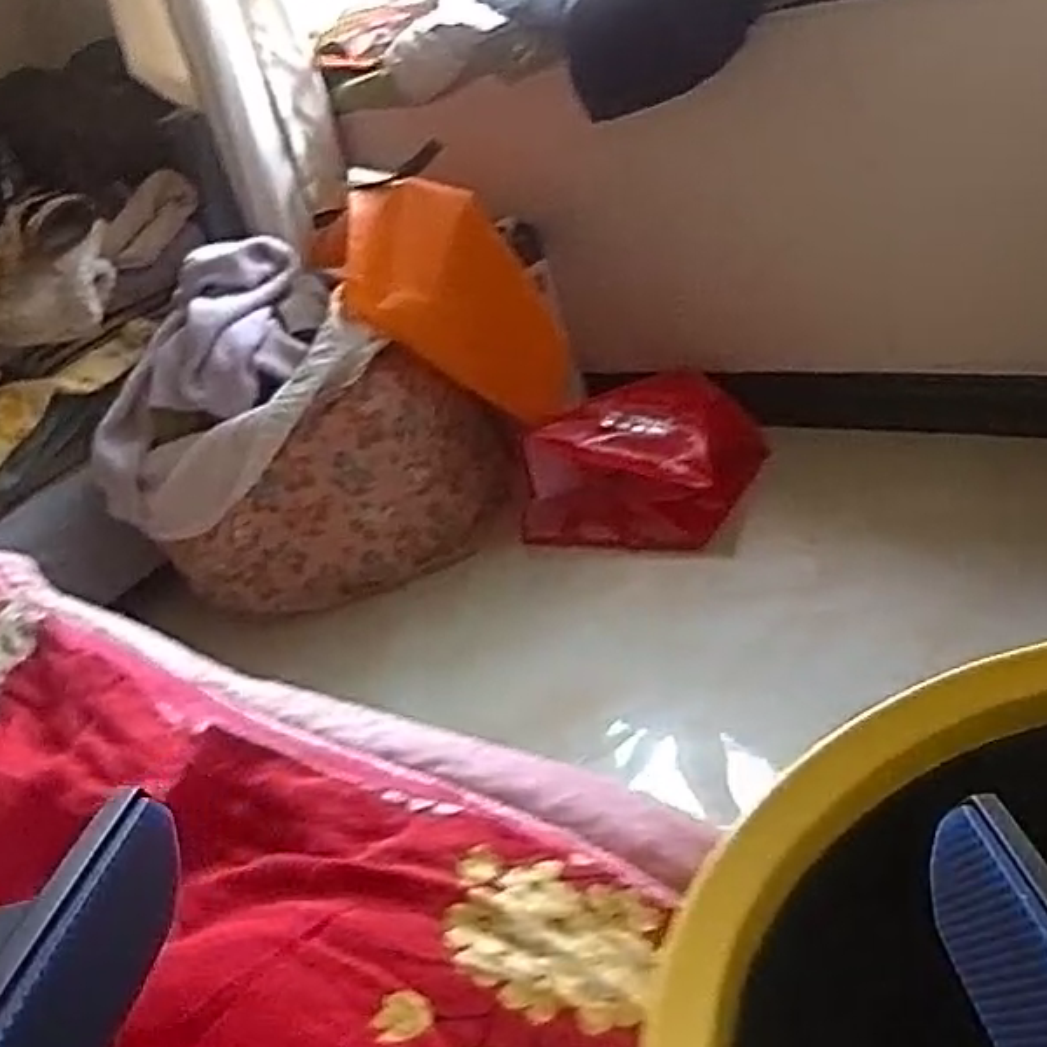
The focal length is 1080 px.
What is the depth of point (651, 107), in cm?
145.7
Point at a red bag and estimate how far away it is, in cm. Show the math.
Position in the image: (655, 461)
Edges: (526, 460), (763, 460)
Span in pixels = 763 − 526 = 237 px
Actual span ≈ 34.9 cm
Depth = focal length × actual span ÷ span in pixels = 1080 × 34.9 ÷ 237 = 159.0 cm
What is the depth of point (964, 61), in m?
1.157
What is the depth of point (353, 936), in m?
0.331
